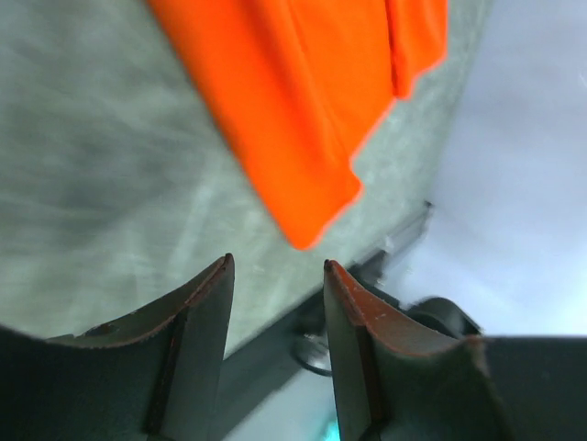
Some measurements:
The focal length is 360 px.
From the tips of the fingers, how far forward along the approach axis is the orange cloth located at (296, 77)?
Moving straight along its axis, the tool tip reaches the level of the orange cloth after 0.123 m.
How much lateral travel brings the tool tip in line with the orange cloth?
Compared with the fingertips, the orange cloth sits off to the side by 0.007 m to the right.
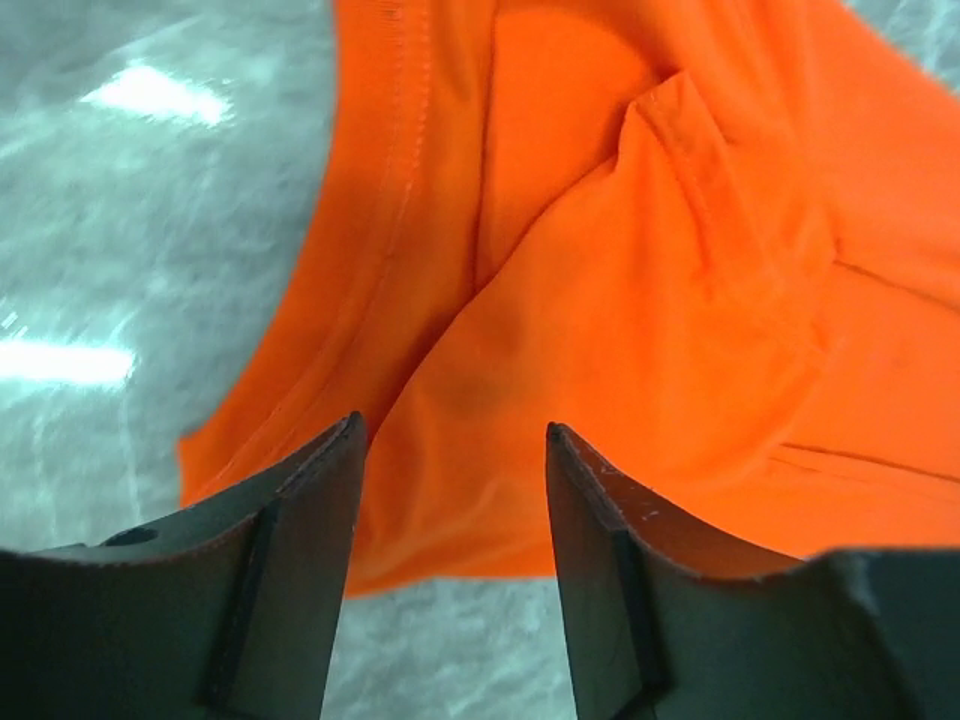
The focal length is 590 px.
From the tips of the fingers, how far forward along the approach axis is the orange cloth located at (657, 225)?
Moving straight along its axis, the tool tip reaches the level of the orange cloth after 0.095 m.
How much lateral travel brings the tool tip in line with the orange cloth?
Compared with the fingertips, the orange cloth sits off to the side by 0.070 m to the right.
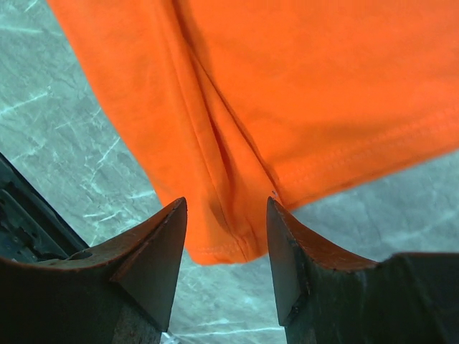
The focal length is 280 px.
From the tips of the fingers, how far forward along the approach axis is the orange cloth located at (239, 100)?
Moving straight along its axis, the tool tip reaches the level of the orange cloth after 0.050 m.
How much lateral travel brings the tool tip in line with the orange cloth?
Compared with the fingertips, the orange cloth sits off to the side by 0.008 m to the right.
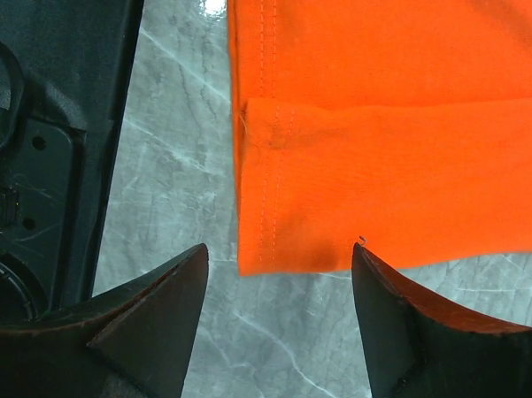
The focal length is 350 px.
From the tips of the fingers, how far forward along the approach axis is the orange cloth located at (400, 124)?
Moving straight along its axis, the tool tip reaches the level of the orange cloth after 0.060 m.
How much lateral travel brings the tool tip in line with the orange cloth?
Compared with the fingertips, the orange cloth sits off to the side by 0.059 m to the right.
